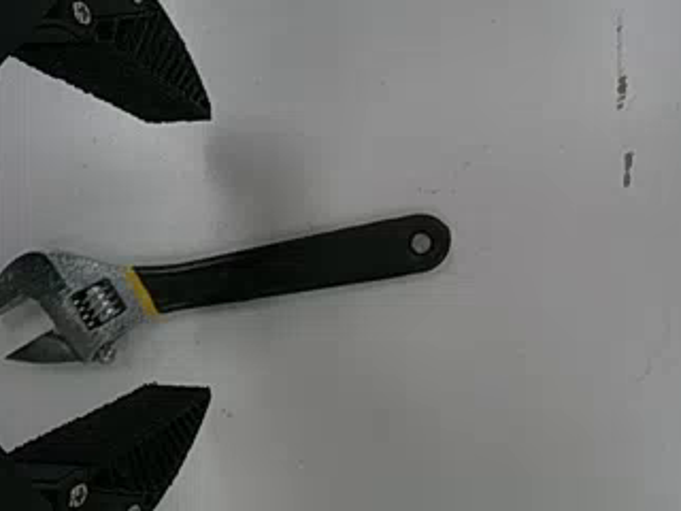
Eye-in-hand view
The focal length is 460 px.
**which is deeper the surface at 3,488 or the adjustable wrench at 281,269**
the adjustable wrench at 281,269

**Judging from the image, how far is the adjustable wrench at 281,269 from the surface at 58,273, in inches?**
approx. 3.4 in

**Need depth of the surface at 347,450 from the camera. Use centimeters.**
approx. 20.6 cm

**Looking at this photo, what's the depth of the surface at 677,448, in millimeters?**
approx. 205 mm

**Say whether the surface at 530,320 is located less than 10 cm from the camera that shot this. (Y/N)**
N

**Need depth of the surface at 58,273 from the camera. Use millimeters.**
approx. 193 mm

